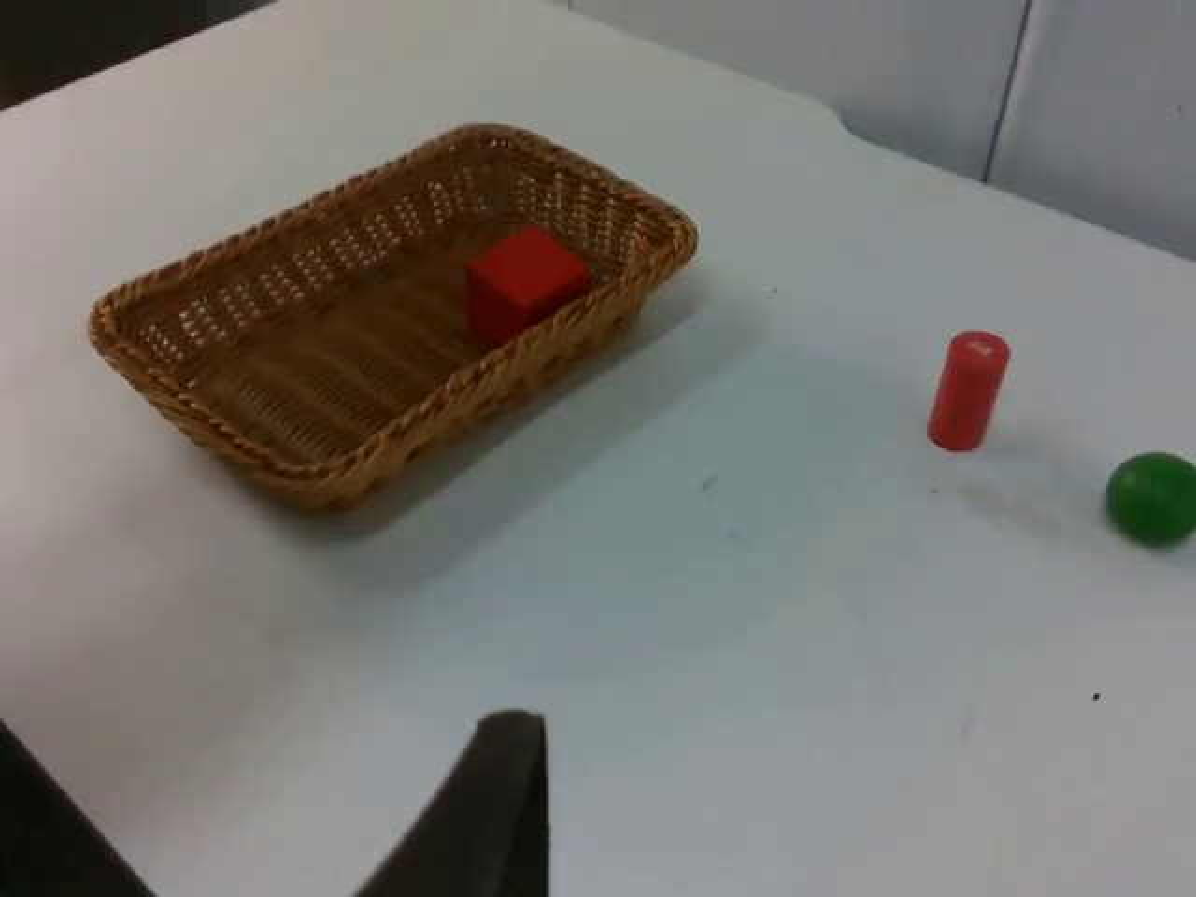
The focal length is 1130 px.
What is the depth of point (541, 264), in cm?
61.5
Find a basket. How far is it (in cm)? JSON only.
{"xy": [374, 309], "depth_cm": 67.4}
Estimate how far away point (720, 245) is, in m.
0.743
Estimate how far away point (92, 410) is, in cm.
63.1
